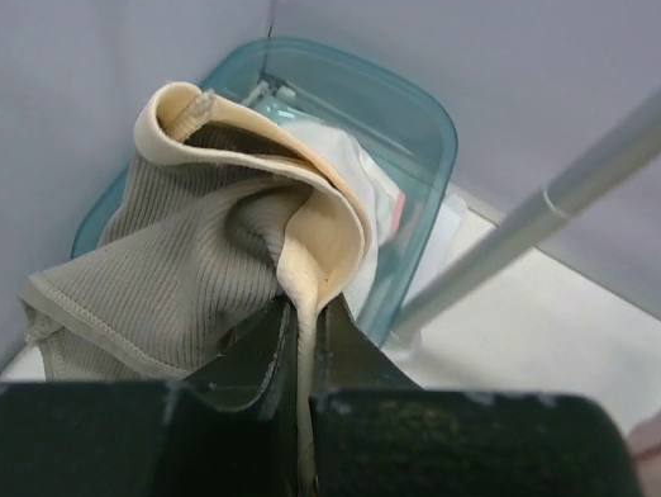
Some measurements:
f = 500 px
Query: How far is the spot at <214, 71> from the spot at <220, 284>?
A) 0.740m
B) 0.426m
Result: B) 0.426m
Query: How far is the spot at <514, 339> from the spot at <99, 365>?
A) 0.444m
B) 0.276m
Result: A) 0.444m
Query: How far is the spot at <63, 313> from the spot at <15, 228>?
A) 0.068m
B) 0.262m
C) 0.134m
Result: B) 0.262m
Query: At what distance from the camera does the spot at <214, 71> appear?
A) 0.352m
B) 0.507m
Result: B) 0.507m
Query: Camera-to-spot at <579, 269> range?
A) 1.036m
B) 0.180m
C) 0.323m
D) 0.579m
Result: D) 0.579m
Query: What's the depth to the spot at <220, 284>?
A) 0.504m
B) 0.968m
C) 0.262m
D) 0.137m
Result: D) 0.137m
Query: what is distance of the spot at <514, 339> to the camera
A) 0.874m
B) 1.497m
C) 0.510m
D) 2.563m
Result: C) 0.510m
Query: Work out how far the spot at <99, 365> is from the camera's viewpoint.
A) 0.156m
B) 0.090m
Result: A) 0.156m
